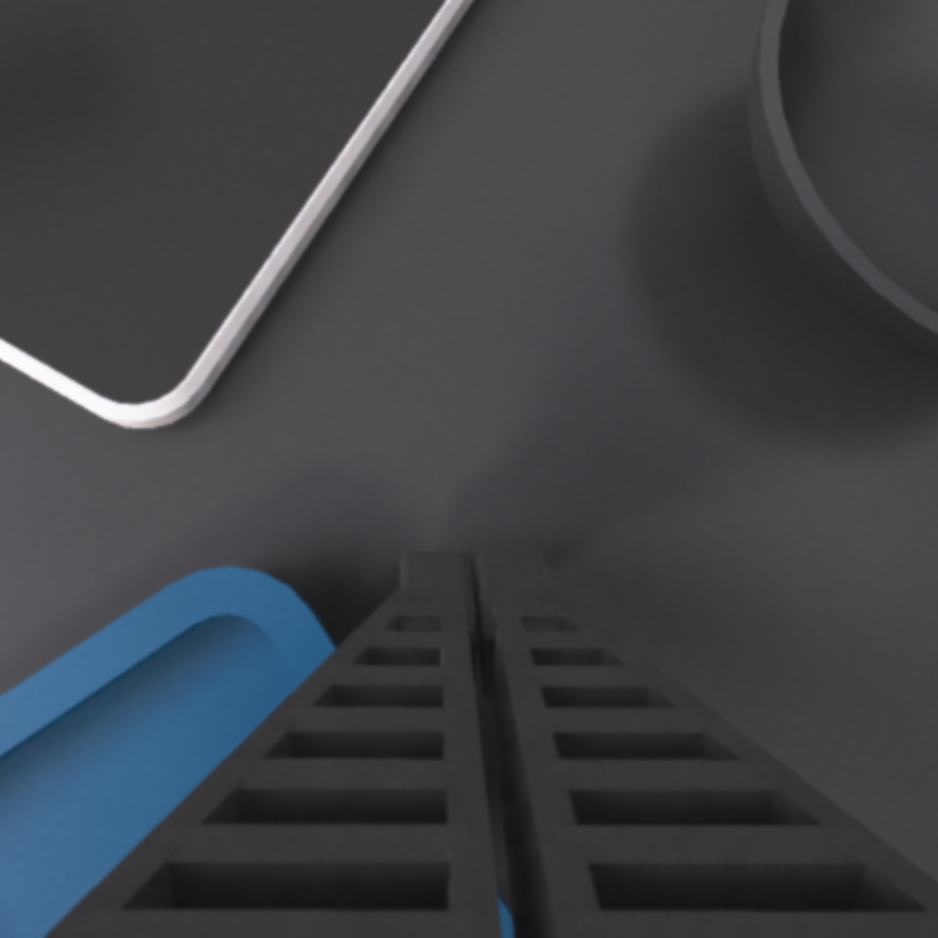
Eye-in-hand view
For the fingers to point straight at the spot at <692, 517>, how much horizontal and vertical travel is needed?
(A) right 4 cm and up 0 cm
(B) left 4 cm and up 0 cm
(A)
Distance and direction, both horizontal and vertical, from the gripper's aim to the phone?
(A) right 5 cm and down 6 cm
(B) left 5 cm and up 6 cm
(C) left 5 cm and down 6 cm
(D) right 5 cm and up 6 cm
(B)
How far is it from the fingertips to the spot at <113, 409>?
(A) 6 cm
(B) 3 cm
(A)
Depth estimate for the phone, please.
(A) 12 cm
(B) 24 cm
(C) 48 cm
(A)
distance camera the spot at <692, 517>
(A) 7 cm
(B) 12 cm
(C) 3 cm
(B)
